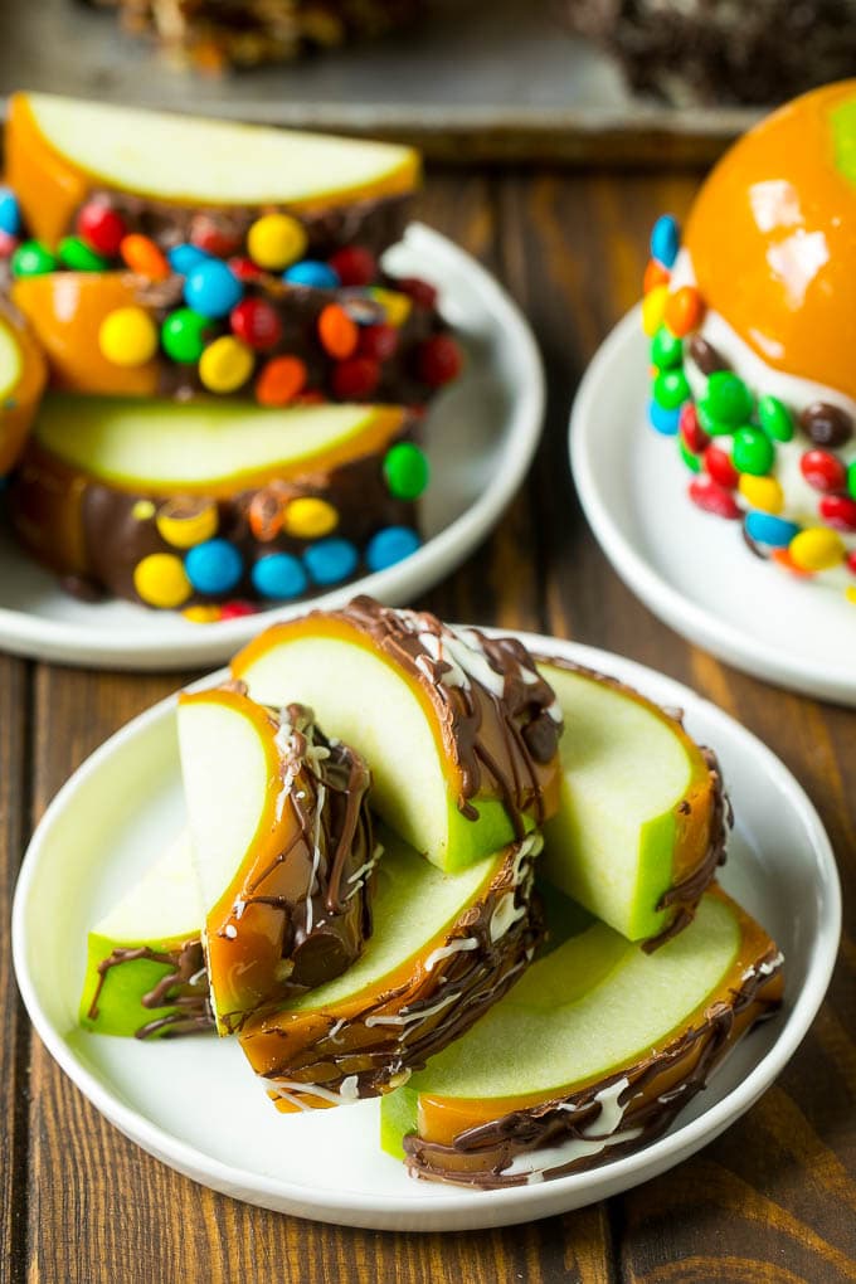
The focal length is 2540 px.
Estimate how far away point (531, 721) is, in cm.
45.5
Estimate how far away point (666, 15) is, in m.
0.683
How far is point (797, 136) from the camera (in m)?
0.537
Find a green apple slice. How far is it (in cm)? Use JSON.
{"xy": [210, 155], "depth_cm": 59.3}
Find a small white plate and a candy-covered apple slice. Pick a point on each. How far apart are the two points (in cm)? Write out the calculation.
Small white plate: at (340, 1142), depth: about 45.9 cm
Candy-covered apple slice: at (585, 1054), depth: about 44.5 cm
Difference in the image plane: about 4.7 cm
Depth difference = 45.9 - 44.5 = 1.4 cm
Distance = sqrt(difference in the image plane^2 + depth difference^2) = sqrt(4.7^2 + 1.4^2) = 4.9 cm
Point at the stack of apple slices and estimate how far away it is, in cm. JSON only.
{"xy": [452, 896], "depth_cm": 44.4}
